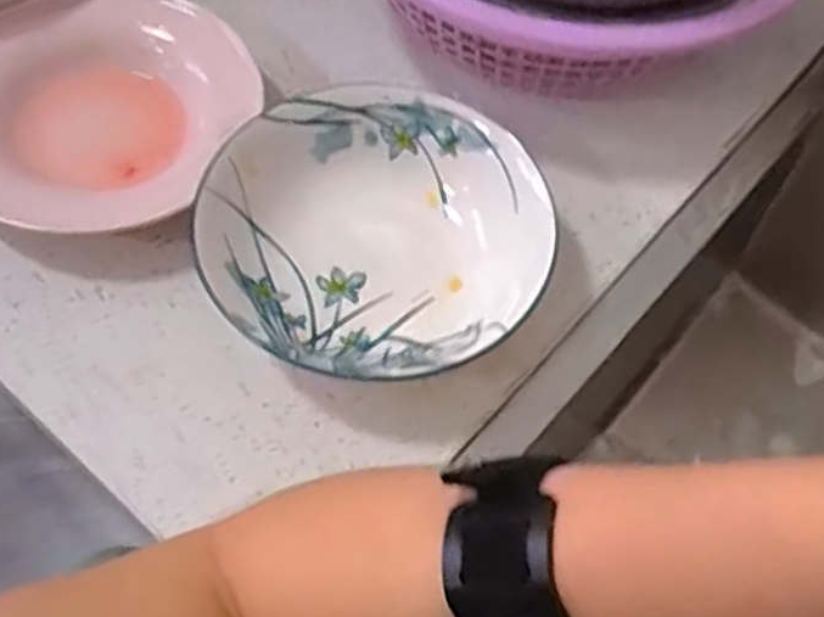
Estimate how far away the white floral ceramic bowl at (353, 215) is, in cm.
44.2
